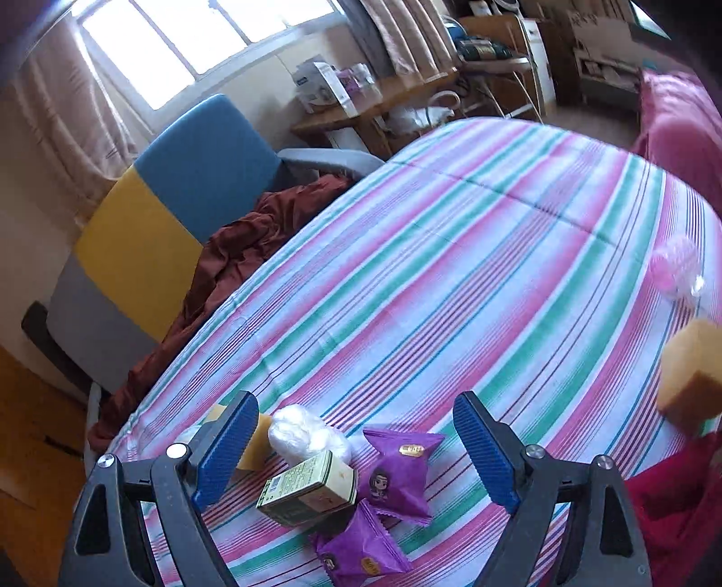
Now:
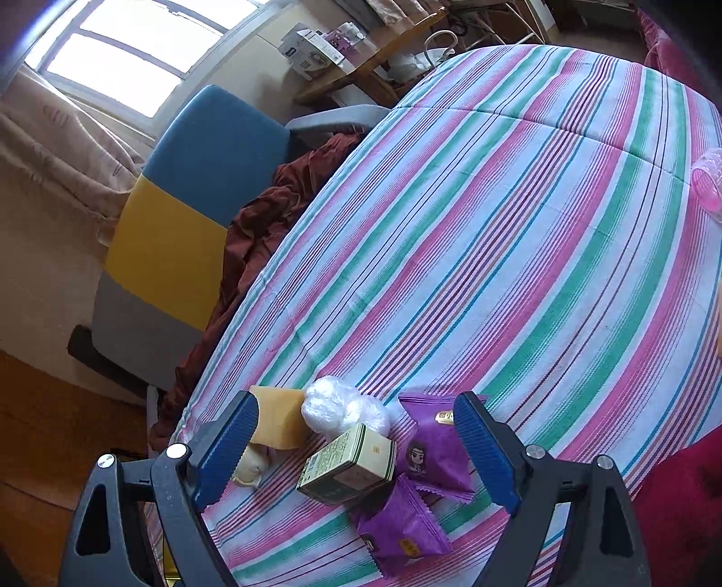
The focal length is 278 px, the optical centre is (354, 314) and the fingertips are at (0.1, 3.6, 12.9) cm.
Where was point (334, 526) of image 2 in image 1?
[288, 548]
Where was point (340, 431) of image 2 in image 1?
[304, 457]
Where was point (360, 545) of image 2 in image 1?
[315, 566]
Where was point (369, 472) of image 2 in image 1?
[335, 495]
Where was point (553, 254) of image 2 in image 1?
[514, 320]
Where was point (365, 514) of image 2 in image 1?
[323, 536]
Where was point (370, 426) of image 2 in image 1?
[335, 454]
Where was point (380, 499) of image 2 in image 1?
[341, 521]
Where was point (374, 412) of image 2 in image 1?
[338, 442]
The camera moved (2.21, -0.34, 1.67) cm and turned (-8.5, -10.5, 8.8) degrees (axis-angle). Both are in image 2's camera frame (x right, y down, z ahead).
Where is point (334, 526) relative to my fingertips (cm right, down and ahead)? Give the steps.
Same point in image 1: (288, 548)
Lens distortion: too large to triangulate
Estimated depth ≈ 17.6 cm
Right of the camera ≈ -1.6 cm
Down from the camera ≈ 17.1 cm
From the fingertips = (right, down, depth) - fingertips = (-1.6, 17.1, 17.6) - (0.1, 3.6, 12.9) = (-1.7, 13.5, 4.7) cm
Between the fingers? no
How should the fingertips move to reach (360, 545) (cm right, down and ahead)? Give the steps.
Same point in image 1: (315, 566)
Lens distortion: too large to triangulate
Estimated depth ≈ 15.6 cm
Right of the camera ≈ 0.5 cm
Down from the camera ≈ 17.4 cm
From the fingertips = (right, down, depth) - fingertips = (0.5, 17.4, 15.6) - (0.1, 3.6, 12.9) = (0.4, 13.8, 2.7) cm
Between the fingers? no
